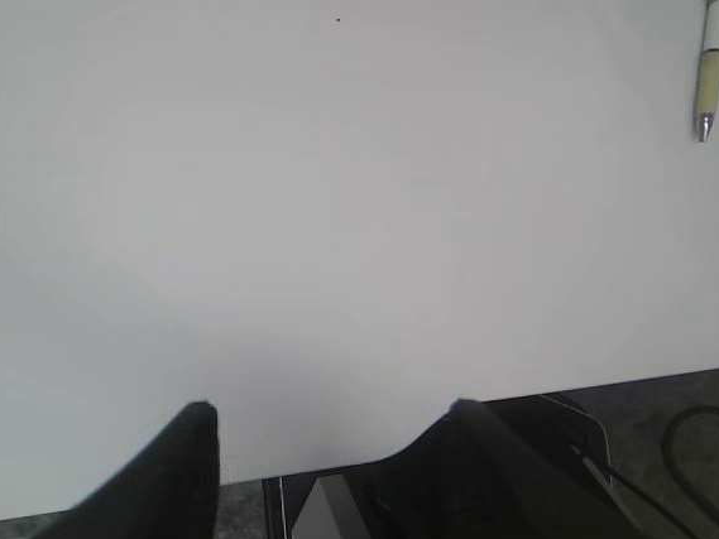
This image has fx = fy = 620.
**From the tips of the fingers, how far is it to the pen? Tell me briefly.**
approx 14.5 inches

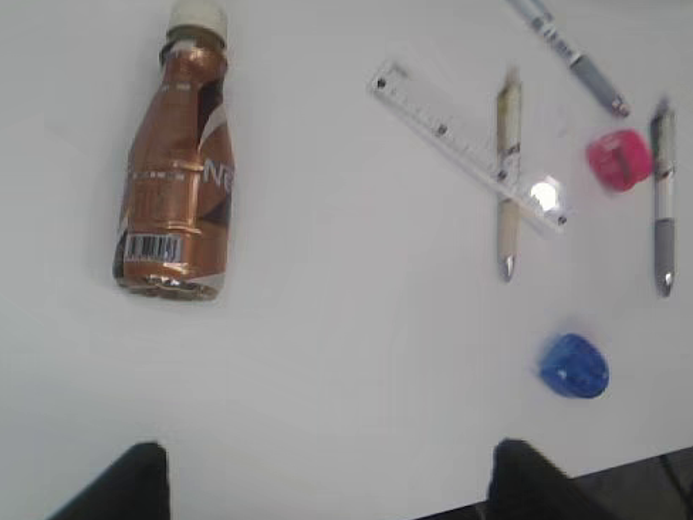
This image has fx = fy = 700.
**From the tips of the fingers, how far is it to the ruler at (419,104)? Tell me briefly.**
approx 15.1 inches

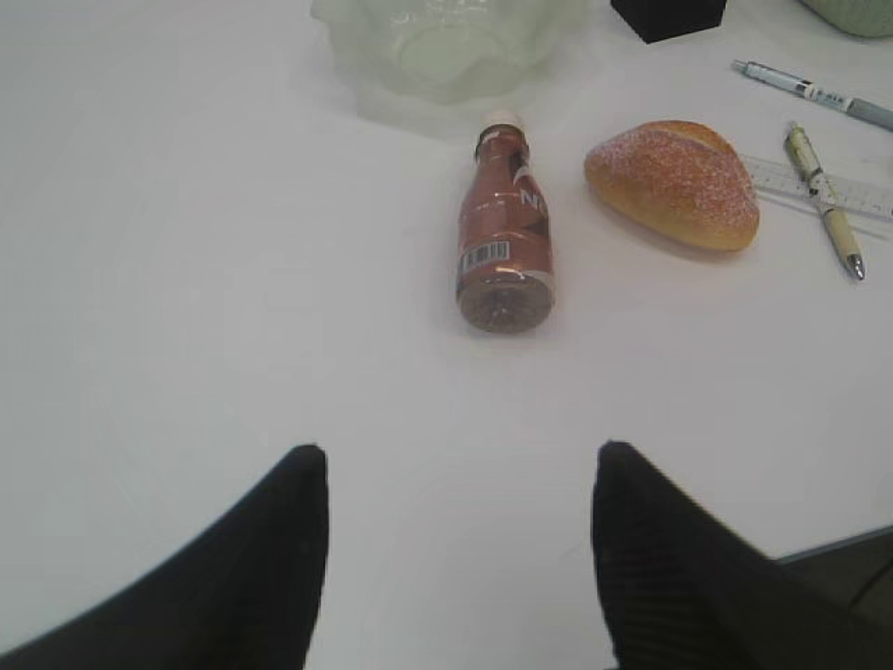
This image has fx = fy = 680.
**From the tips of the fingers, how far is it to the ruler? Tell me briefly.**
approx 17.2 inches

